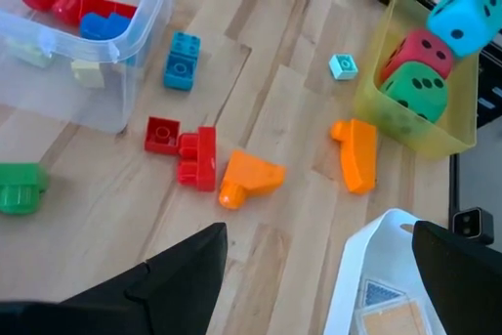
Would turning the camera left reduce the error in centring the yellow tray at pixel 441,140?
no
If this photo were rotated 180 degrees, would the yellow tray at pixel 441,140 end up right of centre?
no
